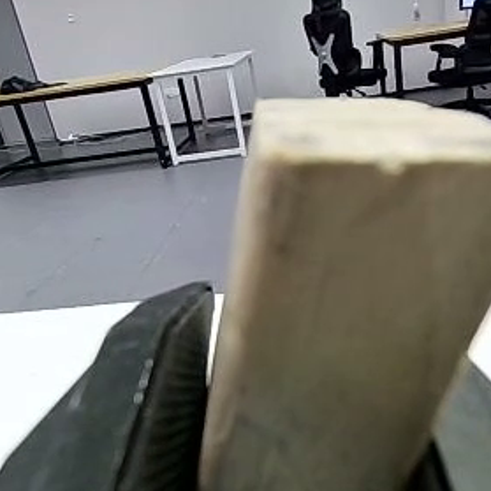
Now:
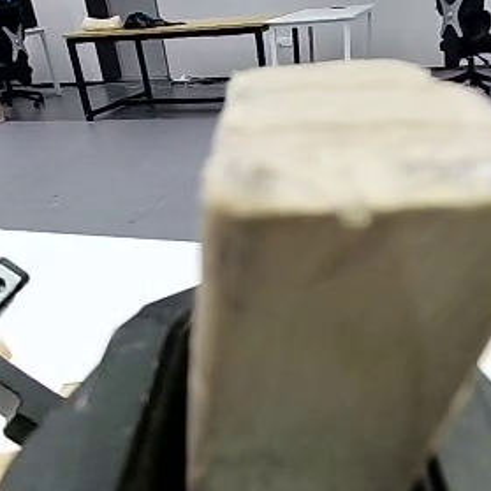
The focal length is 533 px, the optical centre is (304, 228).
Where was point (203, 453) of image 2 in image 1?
on the gripper
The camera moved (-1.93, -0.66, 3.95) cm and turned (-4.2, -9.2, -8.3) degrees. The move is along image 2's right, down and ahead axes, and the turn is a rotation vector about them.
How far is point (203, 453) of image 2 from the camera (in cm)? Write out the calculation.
In image 1: it moves with the camera, so can't triangulate
Depth: about 5.9 cm
